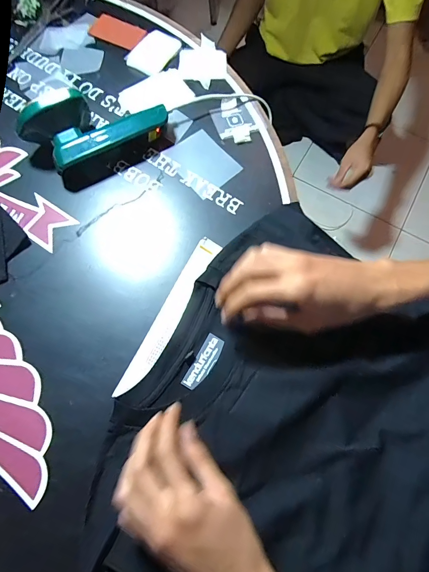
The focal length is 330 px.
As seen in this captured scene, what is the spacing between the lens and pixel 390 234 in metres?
1.051

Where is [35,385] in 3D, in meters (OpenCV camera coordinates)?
(-0.202, 0.112, 0.370)

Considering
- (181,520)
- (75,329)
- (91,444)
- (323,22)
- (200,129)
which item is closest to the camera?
(181,520)

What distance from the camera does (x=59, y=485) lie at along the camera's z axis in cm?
34.2

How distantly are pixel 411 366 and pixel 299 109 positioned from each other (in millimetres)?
931

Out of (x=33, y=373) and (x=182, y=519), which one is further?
(x=33, y=373)

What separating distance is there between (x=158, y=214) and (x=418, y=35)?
1603 millimetres

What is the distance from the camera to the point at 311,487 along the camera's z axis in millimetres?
336

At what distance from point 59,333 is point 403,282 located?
37.9 centimetres

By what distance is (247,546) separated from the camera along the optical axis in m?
0.265

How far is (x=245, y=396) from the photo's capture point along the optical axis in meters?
0.359

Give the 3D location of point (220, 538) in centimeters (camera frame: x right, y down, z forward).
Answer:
(0.4, 19.9, 25.8)

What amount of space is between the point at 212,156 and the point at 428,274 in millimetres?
314

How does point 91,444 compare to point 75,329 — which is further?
point 75,329

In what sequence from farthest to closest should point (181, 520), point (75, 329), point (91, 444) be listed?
1. point (75, 329)
2. point (91, 444)
3. point (181, 520)

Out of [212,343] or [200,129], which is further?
[200,129]

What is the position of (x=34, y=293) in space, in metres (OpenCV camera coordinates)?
(-0.220, 0.009, 0.401)

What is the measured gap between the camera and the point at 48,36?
53.6 cm

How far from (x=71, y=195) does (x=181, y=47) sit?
31.2cm

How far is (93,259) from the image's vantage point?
1.372 feet

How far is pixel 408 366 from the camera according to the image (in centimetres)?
35.5

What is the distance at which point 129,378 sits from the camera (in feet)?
1.203

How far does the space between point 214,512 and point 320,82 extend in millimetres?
1203
